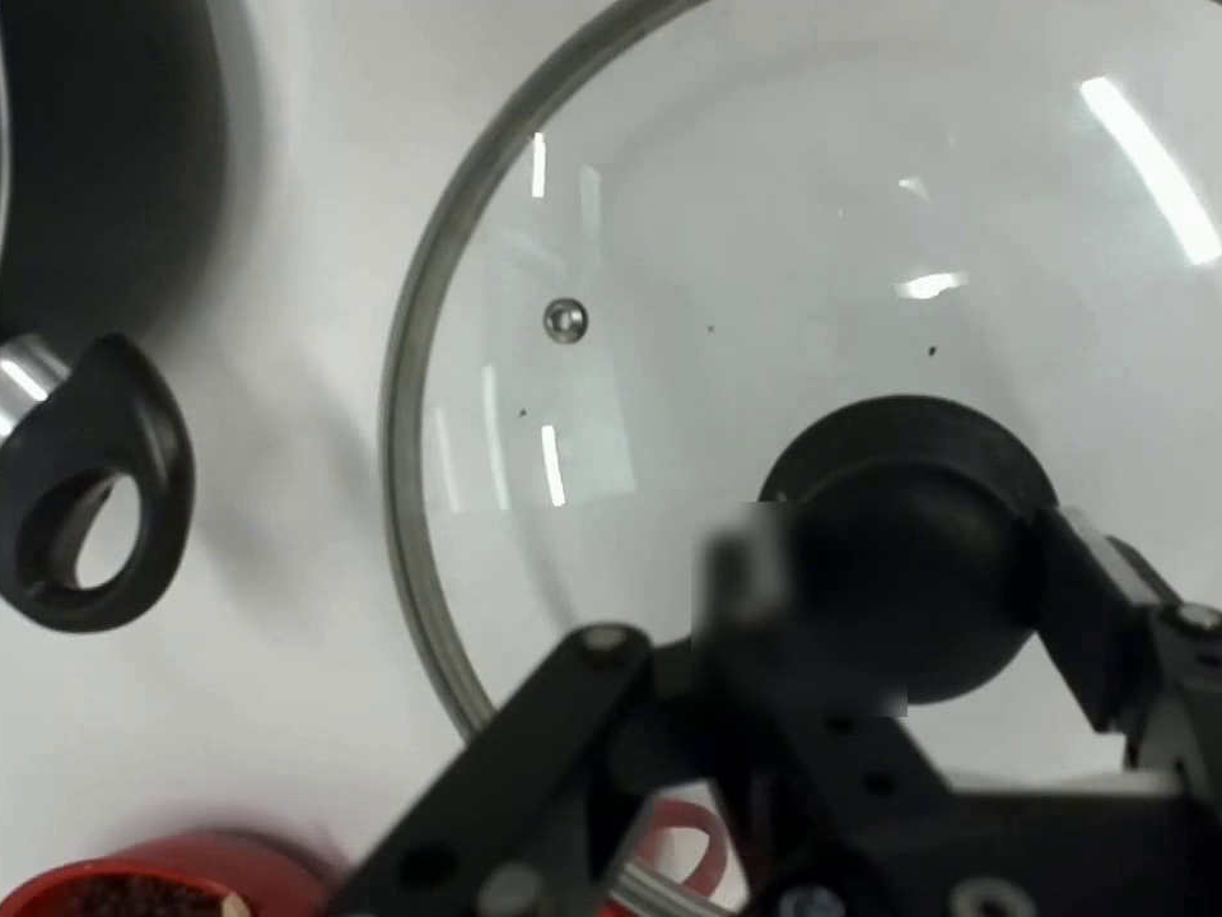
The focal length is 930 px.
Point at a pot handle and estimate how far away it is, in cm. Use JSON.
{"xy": [163, 498], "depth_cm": 22.7}
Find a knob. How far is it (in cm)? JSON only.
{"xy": [914, 446], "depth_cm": 16.2}
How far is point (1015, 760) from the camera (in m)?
0.346
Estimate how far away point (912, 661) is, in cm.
16.5
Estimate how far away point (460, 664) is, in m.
0.233
